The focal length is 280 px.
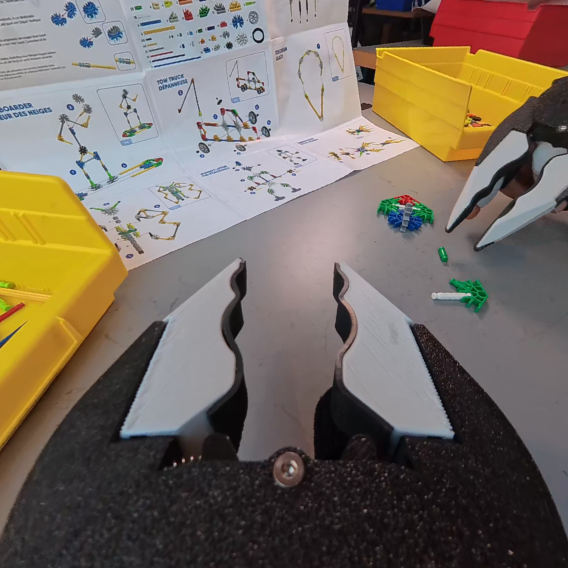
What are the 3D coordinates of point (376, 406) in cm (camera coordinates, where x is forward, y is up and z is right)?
(6.6, -3.0, 2.3)

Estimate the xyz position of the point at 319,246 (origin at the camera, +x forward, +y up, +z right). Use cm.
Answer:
(29.6, 3.9, 3.9)

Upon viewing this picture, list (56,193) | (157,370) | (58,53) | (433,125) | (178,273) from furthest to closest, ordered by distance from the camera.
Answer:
(433,125)
(58,53)
(178,273)
(56,193)
(157,370)

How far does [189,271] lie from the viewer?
271 mm

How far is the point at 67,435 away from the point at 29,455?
158 millimetres

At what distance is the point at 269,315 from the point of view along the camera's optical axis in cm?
23.4

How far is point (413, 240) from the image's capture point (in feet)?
0.998

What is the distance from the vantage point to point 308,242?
0.990ft

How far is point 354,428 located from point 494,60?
29.57 inches

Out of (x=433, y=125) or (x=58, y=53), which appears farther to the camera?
(x=433, y=125)

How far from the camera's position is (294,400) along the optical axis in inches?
7.27

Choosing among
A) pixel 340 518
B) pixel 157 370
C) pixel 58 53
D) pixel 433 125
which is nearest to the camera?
pixel 340 518

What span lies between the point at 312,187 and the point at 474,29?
69.1 cm

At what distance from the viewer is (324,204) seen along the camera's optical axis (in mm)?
356

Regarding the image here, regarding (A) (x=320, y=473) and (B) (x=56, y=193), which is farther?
(B) (x=56, y=193)

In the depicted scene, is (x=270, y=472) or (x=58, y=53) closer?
(x=270, y=472)

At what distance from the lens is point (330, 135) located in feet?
1.672

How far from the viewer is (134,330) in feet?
0.736

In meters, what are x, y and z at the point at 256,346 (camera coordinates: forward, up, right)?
(0.214, -0.048, -0.021)

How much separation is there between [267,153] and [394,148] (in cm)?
21.7

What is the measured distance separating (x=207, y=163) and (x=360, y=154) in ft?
0.800

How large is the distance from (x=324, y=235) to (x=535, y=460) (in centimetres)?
24.5

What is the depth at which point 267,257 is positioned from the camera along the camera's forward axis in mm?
284
